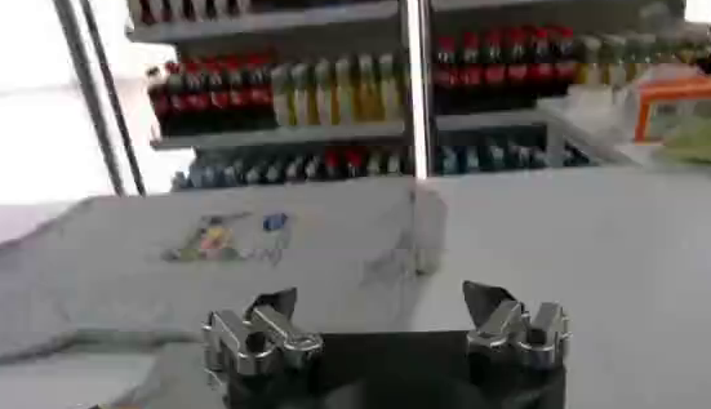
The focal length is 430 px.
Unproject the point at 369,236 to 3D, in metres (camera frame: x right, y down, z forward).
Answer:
(0.014, 0.031, 0.416)

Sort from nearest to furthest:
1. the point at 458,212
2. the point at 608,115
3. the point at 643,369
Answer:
the point at 643,369 → the point at 458,212 → the point at 608,115

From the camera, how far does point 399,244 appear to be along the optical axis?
0.398 meters

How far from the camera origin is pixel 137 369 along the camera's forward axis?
11.80 inches

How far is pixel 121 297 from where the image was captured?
37.3 centimetres

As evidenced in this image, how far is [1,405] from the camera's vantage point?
0.936 feet

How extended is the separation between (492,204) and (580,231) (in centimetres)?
9.1

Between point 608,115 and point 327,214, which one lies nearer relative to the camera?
point 327,214

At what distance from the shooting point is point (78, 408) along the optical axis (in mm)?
277

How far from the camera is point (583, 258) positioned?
0.346 metres

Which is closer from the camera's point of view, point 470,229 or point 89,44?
point 470,229

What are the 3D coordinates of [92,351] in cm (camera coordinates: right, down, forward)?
(-19.6, 11.0, 32.3)

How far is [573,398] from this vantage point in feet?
0.775

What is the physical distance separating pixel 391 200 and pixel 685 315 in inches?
11.12

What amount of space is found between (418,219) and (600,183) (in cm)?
20.9

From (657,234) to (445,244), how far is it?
7.30 inches

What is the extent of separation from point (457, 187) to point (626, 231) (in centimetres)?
17.5

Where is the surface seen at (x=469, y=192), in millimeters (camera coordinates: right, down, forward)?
(127, -13, 473)

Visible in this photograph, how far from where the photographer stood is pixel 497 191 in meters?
0.468

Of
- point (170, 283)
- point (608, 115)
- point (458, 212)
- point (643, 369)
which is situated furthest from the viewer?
point (608, 115)

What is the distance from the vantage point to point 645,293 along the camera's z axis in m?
0.302

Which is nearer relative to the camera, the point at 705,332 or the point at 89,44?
the point at 705,332

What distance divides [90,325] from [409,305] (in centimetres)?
25.2
